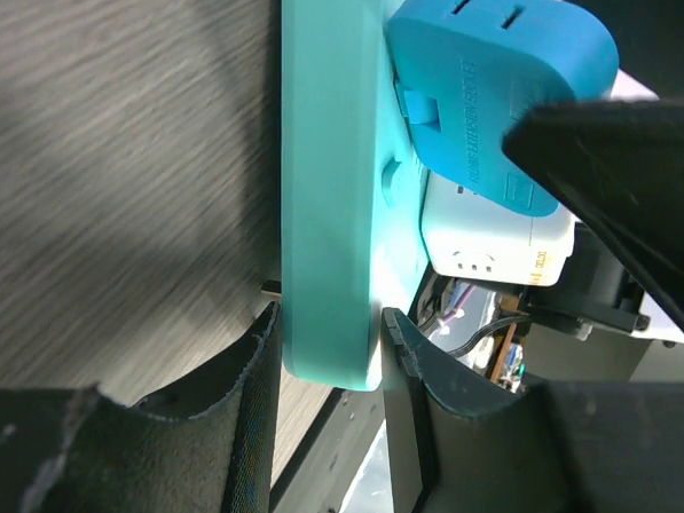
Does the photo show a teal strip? Yes
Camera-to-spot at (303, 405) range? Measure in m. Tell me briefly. 0.235 m.
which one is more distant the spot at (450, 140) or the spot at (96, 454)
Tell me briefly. The more distant is the spot at (450, 140).
